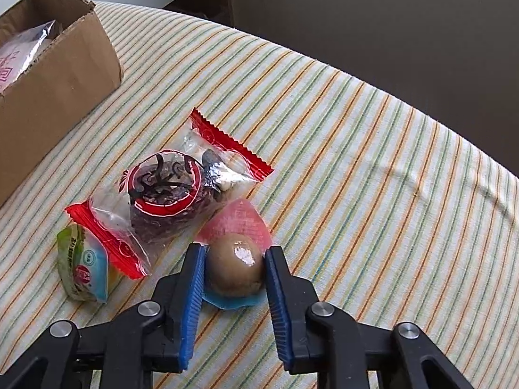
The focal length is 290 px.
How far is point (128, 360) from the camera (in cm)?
5.7
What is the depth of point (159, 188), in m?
0.119
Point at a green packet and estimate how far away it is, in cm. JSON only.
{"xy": [86, 275], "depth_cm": 11.2}
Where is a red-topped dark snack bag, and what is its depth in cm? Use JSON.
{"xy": [173, 190], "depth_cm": 11.9}
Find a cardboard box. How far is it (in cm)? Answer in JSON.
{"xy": [76, 72], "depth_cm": 15.0}
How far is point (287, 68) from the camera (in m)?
0.180
